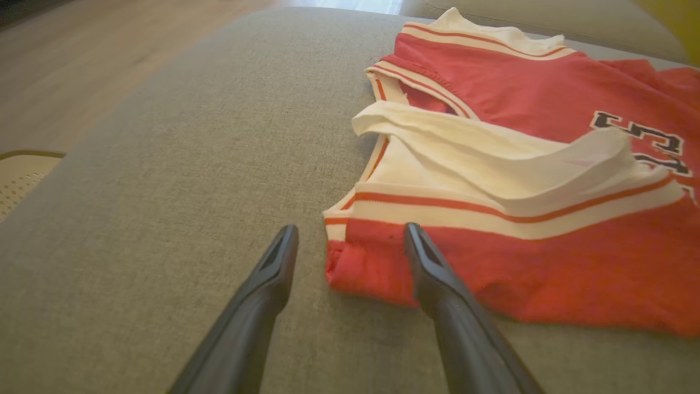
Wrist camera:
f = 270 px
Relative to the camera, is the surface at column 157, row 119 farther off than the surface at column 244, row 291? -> yes
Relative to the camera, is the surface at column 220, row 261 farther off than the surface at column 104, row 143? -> no
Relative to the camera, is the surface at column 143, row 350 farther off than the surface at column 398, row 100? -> no
